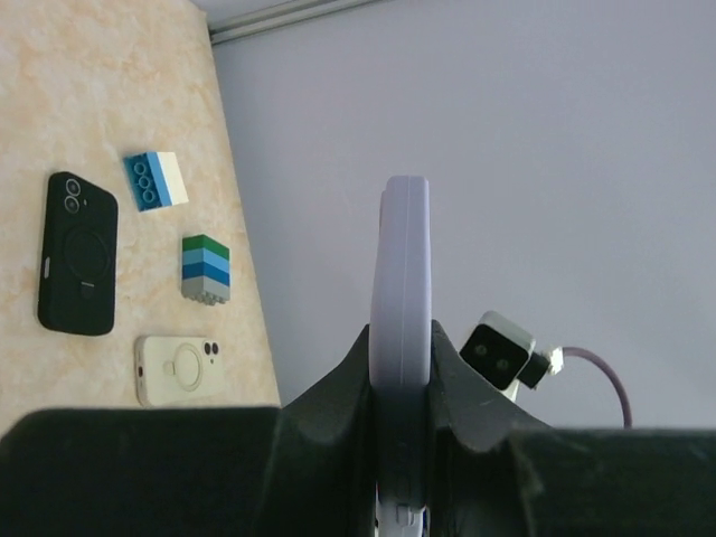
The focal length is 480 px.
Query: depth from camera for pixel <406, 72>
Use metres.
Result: About 0.832 m
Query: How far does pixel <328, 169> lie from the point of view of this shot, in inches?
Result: About 34.4 in
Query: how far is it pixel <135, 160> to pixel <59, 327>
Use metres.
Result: About 0.223 m
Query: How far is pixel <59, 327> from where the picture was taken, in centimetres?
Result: About 44.5 cm
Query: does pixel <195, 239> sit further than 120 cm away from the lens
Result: No
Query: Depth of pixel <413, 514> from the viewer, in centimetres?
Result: About 10.7 cm
